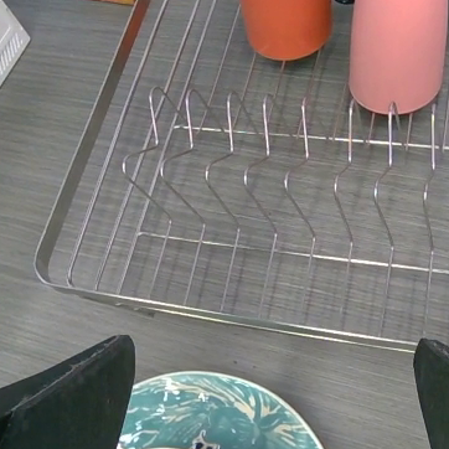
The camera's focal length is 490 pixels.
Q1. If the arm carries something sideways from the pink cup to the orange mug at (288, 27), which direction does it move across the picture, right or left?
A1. left

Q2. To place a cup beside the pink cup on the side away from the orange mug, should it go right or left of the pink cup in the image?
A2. right

